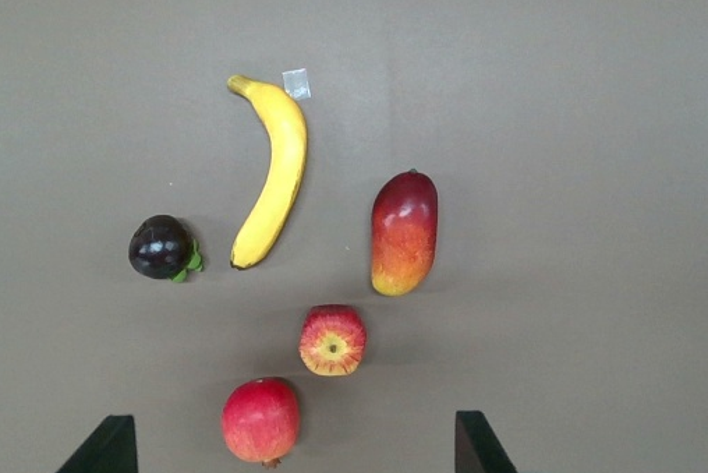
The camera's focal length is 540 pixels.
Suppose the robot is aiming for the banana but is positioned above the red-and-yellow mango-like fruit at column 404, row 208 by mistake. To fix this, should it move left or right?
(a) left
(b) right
a
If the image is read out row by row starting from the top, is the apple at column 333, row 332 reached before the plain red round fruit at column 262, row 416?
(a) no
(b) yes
b
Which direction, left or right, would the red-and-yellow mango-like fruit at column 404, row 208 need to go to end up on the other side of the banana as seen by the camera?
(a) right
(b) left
b
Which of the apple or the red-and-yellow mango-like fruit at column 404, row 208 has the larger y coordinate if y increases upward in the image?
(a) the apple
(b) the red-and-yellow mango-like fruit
b
